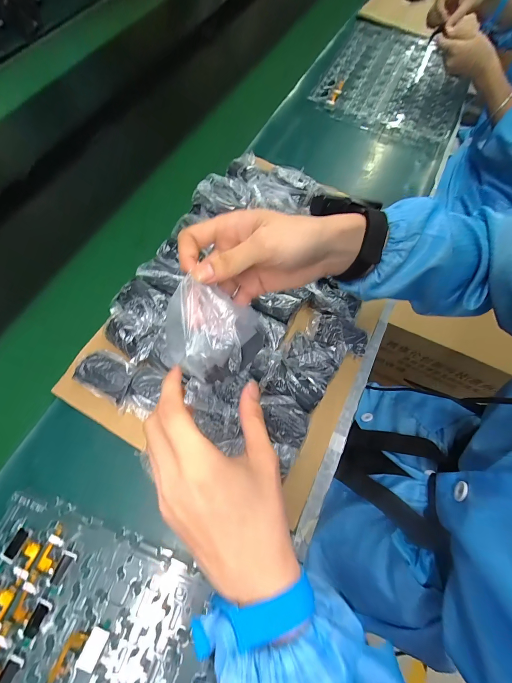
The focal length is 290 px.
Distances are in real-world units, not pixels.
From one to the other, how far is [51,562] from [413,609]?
1.384ft

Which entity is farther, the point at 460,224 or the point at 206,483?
the point at 460,224

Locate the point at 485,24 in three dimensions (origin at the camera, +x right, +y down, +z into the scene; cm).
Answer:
(52.5, -72.5, 66.4)

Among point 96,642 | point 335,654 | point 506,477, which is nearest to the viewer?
point 335,654

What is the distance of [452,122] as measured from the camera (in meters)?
0.604

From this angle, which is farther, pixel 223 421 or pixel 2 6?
pixel 2 6

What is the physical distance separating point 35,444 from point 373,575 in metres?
0.465

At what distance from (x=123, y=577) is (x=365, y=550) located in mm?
305

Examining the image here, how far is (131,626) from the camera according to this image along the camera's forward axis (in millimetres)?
292

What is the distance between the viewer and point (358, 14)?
774 mm

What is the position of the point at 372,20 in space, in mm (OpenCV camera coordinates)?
(309, -854, 774)

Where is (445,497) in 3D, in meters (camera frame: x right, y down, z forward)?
(0.203, 0.167, 0.311)

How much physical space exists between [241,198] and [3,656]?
611 millimetres

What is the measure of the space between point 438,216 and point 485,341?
461mm

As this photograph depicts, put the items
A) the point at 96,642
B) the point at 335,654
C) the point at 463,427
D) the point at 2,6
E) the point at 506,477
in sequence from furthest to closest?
the point at 2,6
the point at 463,427
the point at 96,642
the point at 506,477
the point at 335,654

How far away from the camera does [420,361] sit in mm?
719

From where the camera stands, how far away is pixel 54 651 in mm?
283

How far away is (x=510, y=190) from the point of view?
0.701 m

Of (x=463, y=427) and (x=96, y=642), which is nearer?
(x=96, y=642)

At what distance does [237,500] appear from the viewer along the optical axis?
18.3cm

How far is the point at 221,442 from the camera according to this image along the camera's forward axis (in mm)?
337

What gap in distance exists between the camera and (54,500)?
1.084 ft

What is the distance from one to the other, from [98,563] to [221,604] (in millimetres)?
214
